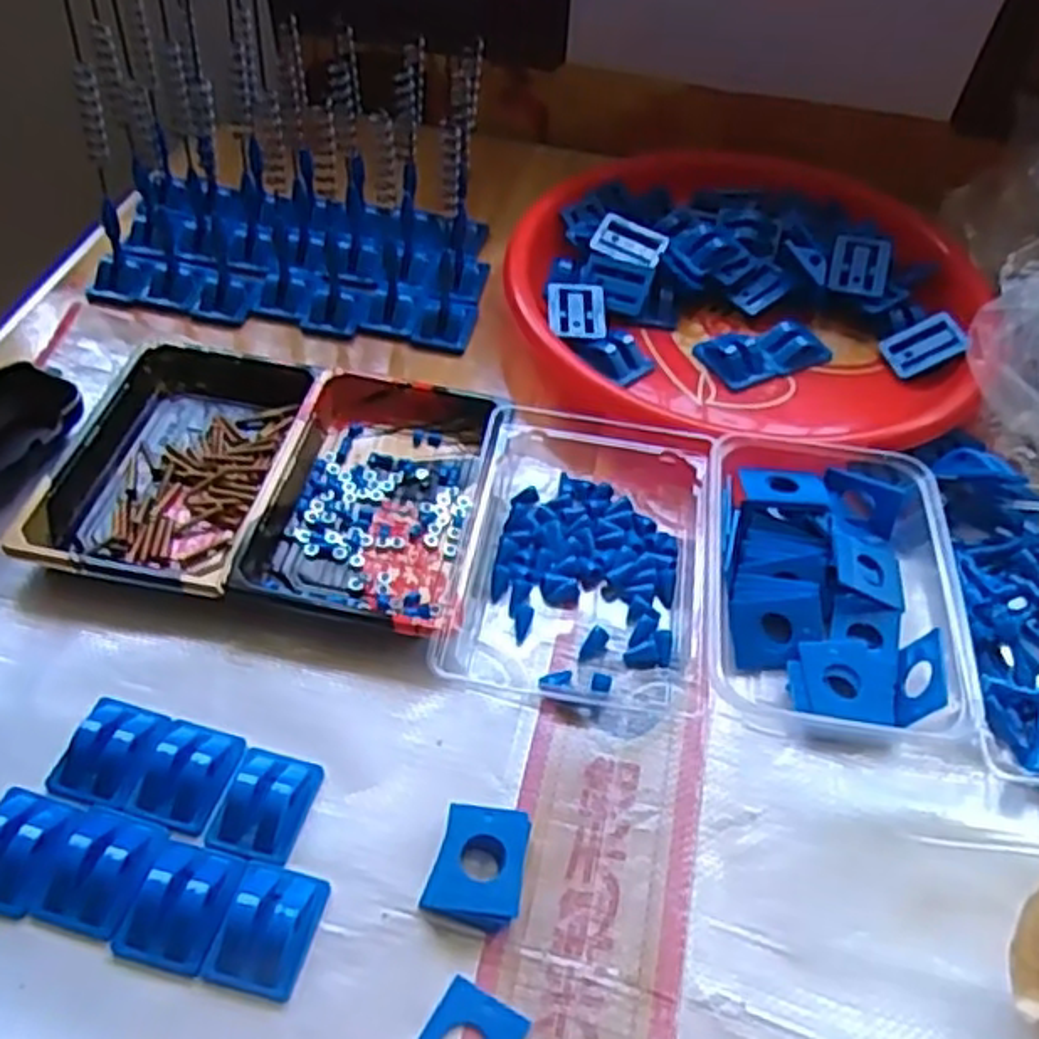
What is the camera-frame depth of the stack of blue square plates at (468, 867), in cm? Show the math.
Edges: (506, 809), (468, 926)
Actual size across the line of sight ≈ 4.8 cm
Apparent size = √((506 − 468)² + (926 − 809)²) = 123 px
Focal length ≈ 940 px
Depth = focal length × actual size ÷ apparent size = 940 × 4.8 ÷ 123 = 36.7 cm
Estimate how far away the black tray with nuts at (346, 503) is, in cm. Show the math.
Edges: (393, 381), (334, 614)
Actual size across the line of sight ≈ 12.2 cm
Apparent size = √((393 − 334)² + (614 − 381)²) = 240 px
Depth = focal length × actual size ÷ apparent size = 940 × 12.2 ÷ 240 = 47.8 cm
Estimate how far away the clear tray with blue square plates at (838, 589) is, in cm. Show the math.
Edges: (840, 446), (840, 738)
Actual size across the line of sight ≈ 13.9 cm
Apparent size = 738 − 446 = 292 px
Depth = focal length × actual size ÷ apparent size = 940 × 13.9 ÷ 292 = 44.7 cm
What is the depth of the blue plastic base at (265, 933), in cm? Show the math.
Edges: (289, 870), (241, 991)
Actual size across the line of sight ≈ 4.8 cm
Apparent size = √((289 − 241)² + (991 − 870)²) = 130 px
Depth = focal length × actual size ÷ apparent size = 940 × 4.8 ÷ 130 = 34.7 cm
